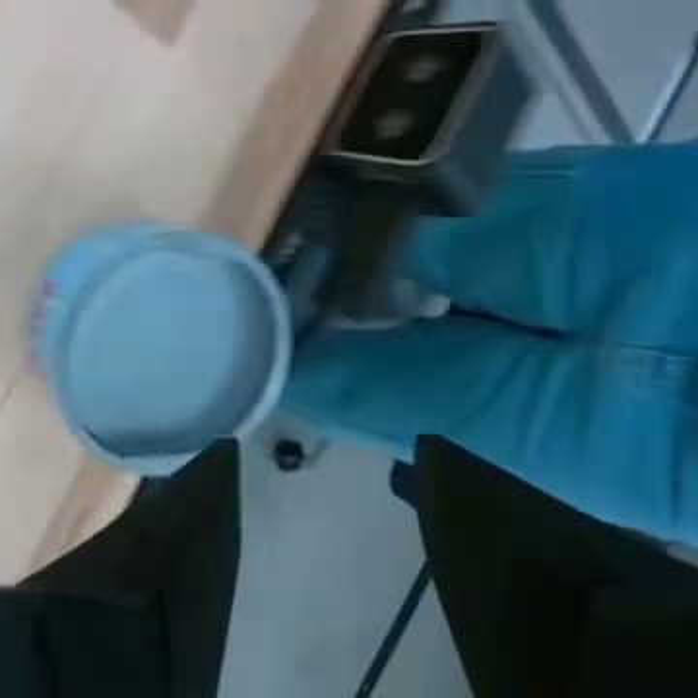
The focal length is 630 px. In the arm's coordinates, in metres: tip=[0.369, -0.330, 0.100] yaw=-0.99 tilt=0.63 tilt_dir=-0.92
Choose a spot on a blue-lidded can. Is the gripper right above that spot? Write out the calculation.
Blue-lidded can: at (161, 349)
Going straight down, the gripper lands at: (157, 366)
Gap right in the picture ≈ 0.001 m
Gap up in the picture ≈ 0.004 m
Picture right, in the arm's axes = (cos(yaw), sin(yaw)) = (cos(-0.99), sin(-0.99)) = (0.549, -0.836)
Picture up, in the arm's axes = (-sin(yaw), cos(yaw)) = (0.836, 0.549)
Move = gap right * picture right + gap up * picture up = 0.001 * (0.549, -0.836) + 0.004 * (0.836, 0.549) = (0.004, 0.001) m
Goal = tip + move = (0.369, -0.330) + (0.004, 0.001) = (0.373, -0.329) m
Distance to move = sqrt(0.004^2 + 0.001^2) = 0.004 m
Lined up (within 0.02 m)? 0.004 < 0.02, so yes
